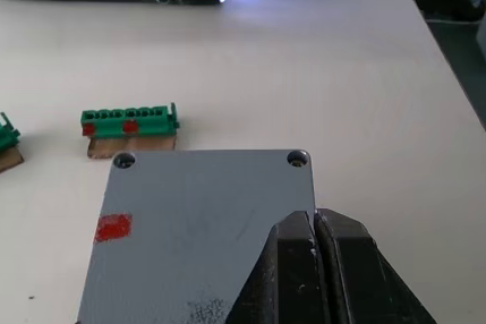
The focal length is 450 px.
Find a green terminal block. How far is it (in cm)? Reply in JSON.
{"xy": [121, 122], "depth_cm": 23.0}
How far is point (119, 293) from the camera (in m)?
0.13
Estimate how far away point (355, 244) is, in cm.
7.5
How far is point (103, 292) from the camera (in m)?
0.13
